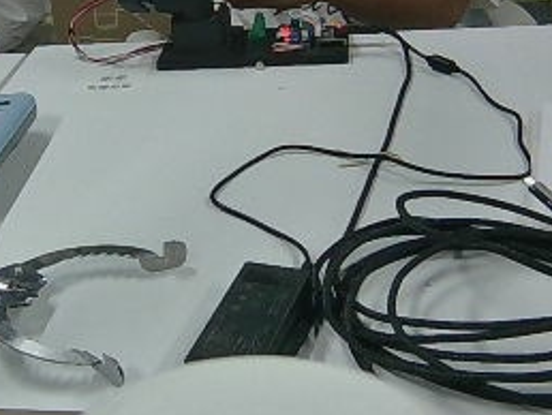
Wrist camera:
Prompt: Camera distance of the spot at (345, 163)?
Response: approx. 0.820 m

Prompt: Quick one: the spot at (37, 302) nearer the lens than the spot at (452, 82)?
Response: yes

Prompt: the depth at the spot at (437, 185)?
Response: approx. 0.781 m

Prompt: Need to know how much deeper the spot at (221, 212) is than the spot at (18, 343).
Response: approx. 0.150 m

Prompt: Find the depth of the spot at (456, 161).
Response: approx. 0.813 m

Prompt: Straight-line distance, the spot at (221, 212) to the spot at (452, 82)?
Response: approx. 0.301 m

